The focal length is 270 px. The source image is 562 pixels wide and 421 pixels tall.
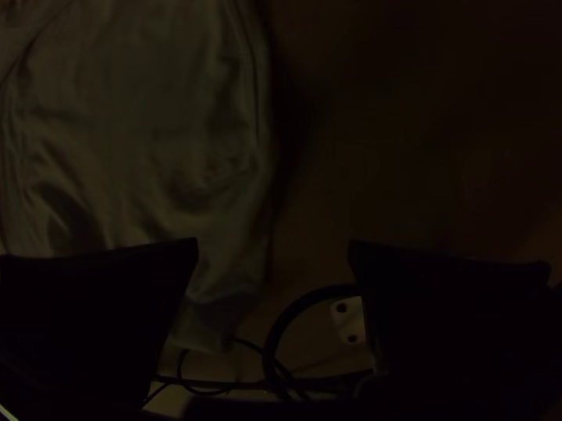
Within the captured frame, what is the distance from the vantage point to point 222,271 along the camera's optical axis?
0.183 metres

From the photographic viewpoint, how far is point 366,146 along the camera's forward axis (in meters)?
0.139

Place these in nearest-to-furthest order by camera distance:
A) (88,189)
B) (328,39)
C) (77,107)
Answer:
(328,39)
(77,107)
(88,189)

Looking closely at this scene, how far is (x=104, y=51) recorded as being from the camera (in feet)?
0.436

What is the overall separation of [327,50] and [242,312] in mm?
192

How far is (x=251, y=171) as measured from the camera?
152mm

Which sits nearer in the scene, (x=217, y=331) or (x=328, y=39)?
(x=328, y=39)

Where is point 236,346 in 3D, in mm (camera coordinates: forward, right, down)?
(225, -40, 128)

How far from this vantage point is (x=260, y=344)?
0.718 ft

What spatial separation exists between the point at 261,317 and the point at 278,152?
13.2 centimetres

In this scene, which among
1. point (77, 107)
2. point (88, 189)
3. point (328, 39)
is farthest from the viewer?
point (88, 189)

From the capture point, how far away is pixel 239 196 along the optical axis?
15.9 centimetres

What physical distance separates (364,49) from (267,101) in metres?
0.060

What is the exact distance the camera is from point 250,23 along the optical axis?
0.387ft

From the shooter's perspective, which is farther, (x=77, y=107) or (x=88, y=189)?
(x=88, y=189)

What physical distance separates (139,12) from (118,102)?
6.4cm

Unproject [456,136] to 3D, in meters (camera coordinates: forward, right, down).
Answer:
(0.127, 0.103, -0.040)

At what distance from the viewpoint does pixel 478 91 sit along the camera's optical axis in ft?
0.373

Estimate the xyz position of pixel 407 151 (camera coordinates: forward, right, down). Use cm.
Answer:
(13.6, 7.2, -3.1)

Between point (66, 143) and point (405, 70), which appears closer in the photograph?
point (405, 70)

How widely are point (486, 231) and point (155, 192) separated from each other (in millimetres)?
233

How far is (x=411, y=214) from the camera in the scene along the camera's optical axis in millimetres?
151

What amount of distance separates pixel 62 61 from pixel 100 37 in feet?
0.171
